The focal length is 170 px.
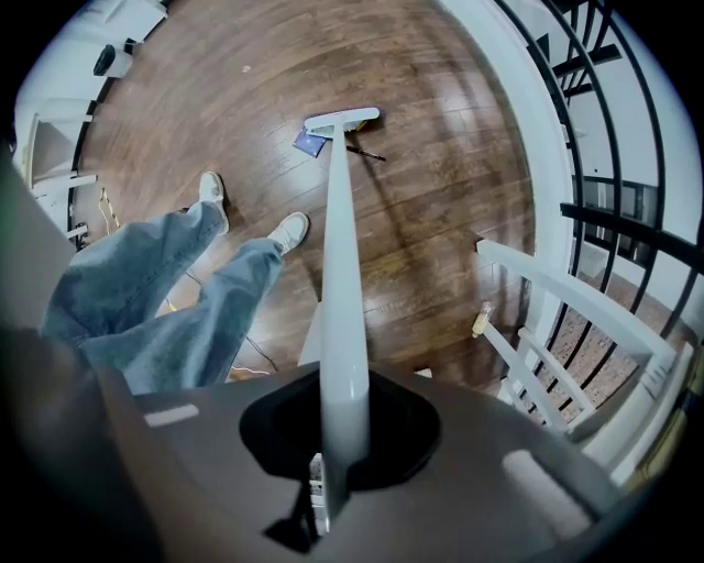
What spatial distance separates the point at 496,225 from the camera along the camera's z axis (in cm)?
55.5

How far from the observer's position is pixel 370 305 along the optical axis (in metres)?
0.730

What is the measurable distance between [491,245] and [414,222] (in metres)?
0.321

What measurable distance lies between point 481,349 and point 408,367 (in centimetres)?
50.4

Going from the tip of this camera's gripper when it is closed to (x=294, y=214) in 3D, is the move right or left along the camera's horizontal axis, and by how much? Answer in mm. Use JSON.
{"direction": "left", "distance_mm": 192}

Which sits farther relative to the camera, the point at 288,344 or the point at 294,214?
the point at 288,344

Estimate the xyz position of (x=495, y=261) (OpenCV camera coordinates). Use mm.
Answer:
(551, -65, 503)

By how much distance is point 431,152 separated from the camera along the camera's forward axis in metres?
0.463

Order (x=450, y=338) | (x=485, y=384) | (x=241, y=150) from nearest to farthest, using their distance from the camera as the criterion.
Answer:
1. (x=241, y=150)
2. (x=450, y=338)
3. (x=485, y=384)

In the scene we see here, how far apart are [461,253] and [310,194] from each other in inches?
25.35

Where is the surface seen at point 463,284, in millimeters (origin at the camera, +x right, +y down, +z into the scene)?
(528, 27, 675)

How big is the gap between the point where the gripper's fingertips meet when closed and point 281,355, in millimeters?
997

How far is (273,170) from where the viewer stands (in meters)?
0.508

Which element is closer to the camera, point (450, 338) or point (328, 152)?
point (328, 152)

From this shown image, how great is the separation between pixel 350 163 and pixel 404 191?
8.33 inches

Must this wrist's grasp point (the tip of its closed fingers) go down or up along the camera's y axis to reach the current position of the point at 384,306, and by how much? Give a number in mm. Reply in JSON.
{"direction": "down", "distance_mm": 73}

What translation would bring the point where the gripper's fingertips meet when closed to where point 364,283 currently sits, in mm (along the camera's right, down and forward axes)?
(72, -33, 578)

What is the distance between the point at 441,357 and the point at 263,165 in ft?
4.325

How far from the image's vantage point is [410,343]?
82.6cm

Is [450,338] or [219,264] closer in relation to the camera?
[219,264]

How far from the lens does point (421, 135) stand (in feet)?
1.445

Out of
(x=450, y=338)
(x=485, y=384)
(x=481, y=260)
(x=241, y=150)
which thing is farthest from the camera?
(x=485, y=384)

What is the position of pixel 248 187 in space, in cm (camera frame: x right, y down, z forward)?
(-38.6, -34.8, 53.1)

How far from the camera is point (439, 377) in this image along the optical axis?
0.974 meters

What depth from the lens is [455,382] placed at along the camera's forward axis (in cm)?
101.3

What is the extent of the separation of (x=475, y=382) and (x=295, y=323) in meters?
1.478

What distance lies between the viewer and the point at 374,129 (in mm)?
443
